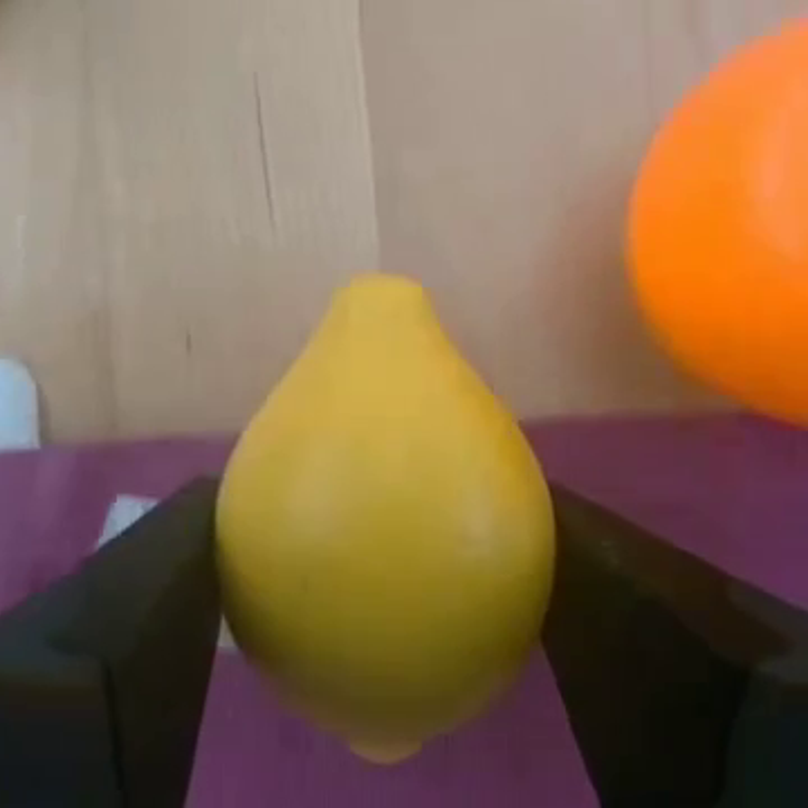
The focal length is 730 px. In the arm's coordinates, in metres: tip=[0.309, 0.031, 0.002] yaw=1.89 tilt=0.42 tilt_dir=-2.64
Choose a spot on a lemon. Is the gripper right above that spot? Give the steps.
Lemon: pixel (384, 524)
Going straight down, the gripper lands at: (381, 522)
Error right in the picture ≈ 0.000 m
Error up in the picture ≈ 0.003 m
Picture right, in the arm's axes = (cos(yaw), sin(yaw)) = (cos(1.89), sin(1.89)) = (-0.314, 0.949)
Picture up, in the arm's axes = (-sin(yaw), cos(yaw)) = (-0.949, -0.314)
Move = error right × picture right + error up × picture up = 0.000 × (-0.314, 0.949) + 0.003 × (-0.949, -0.314) = (-0.003, -0.001) m
Target = tip + move = (0.309, 0.031) + (-0.003, -0.001) = (0.306, 0.030) m
Length of the move = √((-0.003)² + (-0.001)²) = 0.003 m
Lined up (within 0.02 m)? 0.003 < 0.02, so yes
